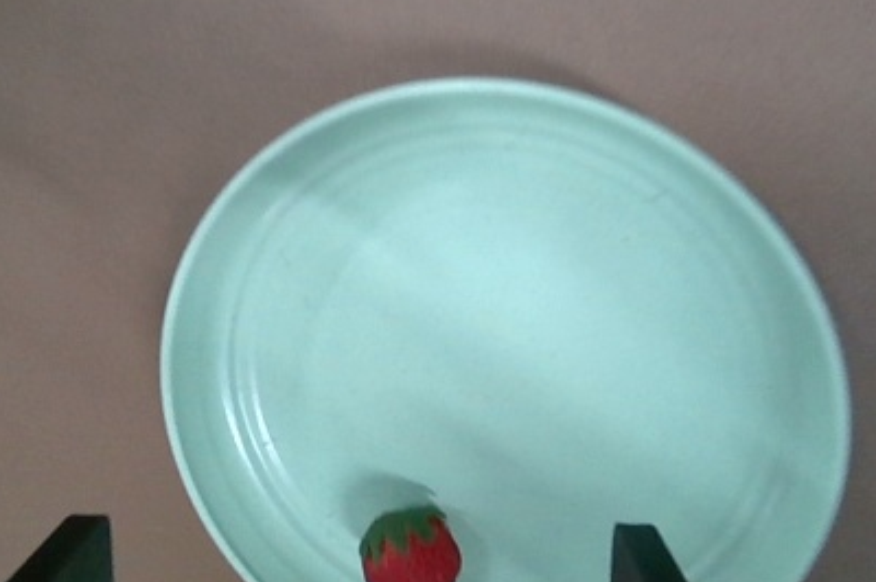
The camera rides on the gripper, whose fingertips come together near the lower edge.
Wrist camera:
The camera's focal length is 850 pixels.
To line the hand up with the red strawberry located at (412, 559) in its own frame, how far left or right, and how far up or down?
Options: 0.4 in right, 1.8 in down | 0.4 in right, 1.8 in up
0.4 in right, 1.8 in down
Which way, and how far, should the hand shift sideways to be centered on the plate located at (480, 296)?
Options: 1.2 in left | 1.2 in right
1.2 in right
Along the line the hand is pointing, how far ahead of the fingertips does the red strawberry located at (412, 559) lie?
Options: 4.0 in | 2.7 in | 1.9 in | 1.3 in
4.0 in
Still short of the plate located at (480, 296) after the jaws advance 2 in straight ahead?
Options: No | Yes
Yes
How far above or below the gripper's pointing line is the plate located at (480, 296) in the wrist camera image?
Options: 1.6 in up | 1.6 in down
1.6 in up
